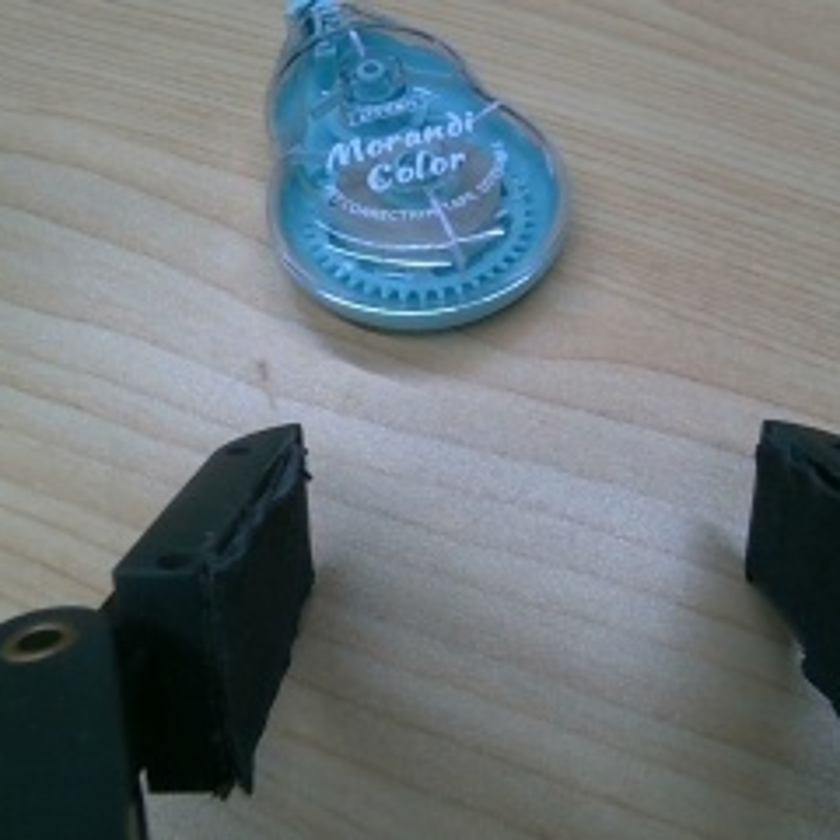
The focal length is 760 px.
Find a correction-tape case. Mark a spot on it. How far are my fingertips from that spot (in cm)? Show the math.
Where the fingertips would meet: pixel (524, 463), depth ≈ 11.2 cm
Correction-tape case: pixel (418, 183), depth ≈ 12.5 cm
Forward = object depth - fingertip depth = 12.5 - 11.2 = 1.3 cm
Right of the fingertips ≈ -1.6 cm
Down from the fingertips ≈ -4.5 cm
Straight-line distance = √(forward² + right² + down²) = √(1.3² + (-1.6)² + (-4.5)²) = 4.9 cm
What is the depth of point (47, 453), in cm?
11.8
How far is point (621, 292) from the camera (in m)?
0.134
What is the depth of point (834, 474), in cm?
7.7
